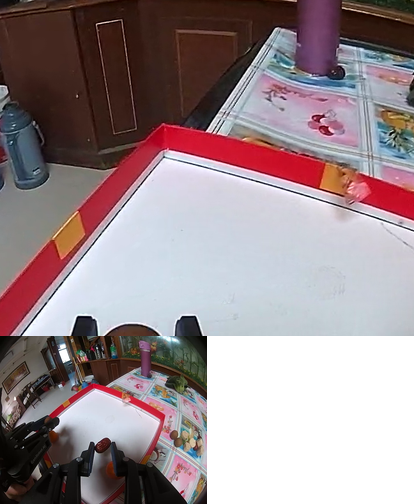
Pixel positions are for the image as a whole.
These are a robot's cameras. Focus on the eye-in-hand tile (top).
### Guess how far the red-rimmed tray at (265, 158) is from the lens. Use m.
Estimated at 0.284 meters.

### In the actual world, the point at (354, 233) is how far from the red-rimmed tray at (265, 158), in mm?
approx 83 millimeters

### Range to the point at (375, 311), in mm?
It's roughly 200 millimeters from the lens.

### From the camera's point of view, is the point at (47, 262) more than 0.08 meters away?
yes

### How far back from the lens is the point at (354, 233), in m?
Maybe 0.254 meters.

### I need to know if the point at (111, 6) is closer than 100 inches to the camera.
yes

